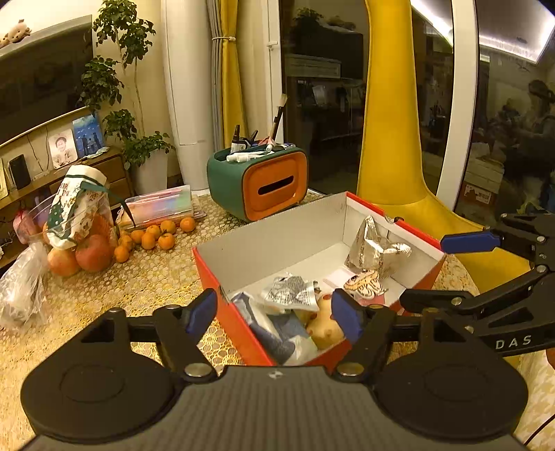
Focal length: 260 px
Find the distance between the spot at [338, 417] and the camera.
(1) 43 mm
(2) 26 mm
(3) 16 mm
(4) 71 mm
1
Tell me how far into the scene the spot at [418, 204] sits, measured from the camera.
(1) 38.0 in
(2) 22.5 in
2
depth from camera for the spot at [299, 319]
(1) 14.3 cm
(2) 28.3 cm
2
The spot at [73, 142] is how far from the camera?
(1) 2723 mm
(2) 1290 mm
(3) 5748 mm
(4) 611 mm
2
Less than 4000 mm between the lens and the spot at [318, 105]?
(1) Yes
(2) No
1
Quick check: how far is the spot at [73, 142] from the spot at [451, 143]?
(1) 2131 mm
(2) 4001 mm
1
